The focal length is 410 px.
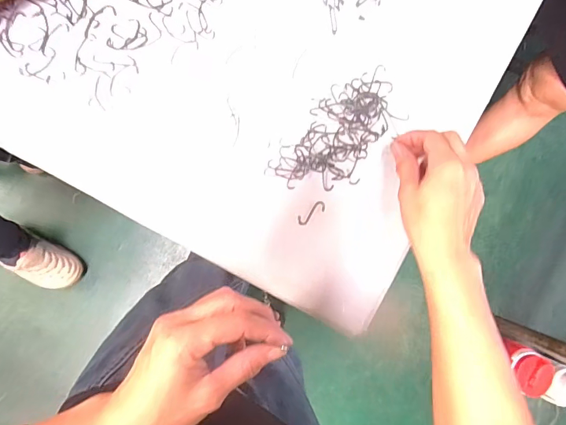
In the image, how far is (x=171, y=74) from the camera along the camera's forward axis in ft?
1.371

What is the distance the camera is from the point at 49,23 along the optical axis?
0.405m

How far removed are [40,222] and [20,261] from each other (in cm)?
14.9

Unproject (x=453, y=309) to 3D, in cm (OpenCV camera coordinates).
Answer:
(13.0, 7.4, 30.6)

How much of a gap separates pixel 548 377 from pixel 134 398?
1.162 m

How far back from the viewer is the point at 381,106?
434mm

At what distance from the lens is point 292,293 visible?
1.374 feet

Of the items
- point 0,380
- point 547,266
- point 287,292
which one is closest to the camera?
point 287,292

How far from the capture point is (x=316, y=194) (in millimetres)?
427

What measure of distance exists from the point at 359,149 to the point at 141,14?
253 mm

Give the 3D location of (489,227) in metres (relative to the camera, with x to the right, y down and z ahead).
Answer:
(0.677, 0.049, 1.304)

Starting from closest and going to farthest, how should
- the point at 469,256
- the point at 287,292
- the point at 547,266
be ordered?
the point at 469,256 < the point at 287,292 < the point at 547,266

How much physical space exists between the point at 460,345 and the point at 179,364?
0.200 m

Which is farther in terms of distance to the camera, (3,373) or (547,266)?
(547,266)

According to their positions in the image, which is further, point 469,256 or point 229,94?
point 229,94

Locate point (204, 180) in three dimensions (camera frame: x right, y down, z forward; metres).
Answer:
(-0.080, -0.033, 0.428)

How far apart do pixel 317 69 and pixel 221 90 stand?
0.333 feet

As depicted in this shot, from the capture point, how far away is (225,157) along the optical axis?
0.426 m

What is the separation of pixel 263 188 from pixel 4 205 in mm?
1011

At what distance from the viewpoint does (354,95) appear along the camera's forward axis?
1.414 feet

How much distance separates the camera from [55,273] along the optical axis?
3.580 feet

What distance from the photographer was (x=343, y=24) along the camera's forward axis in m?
0.433

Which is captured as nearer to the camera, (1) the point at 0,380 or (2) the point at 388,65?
(2) the point at 388,65
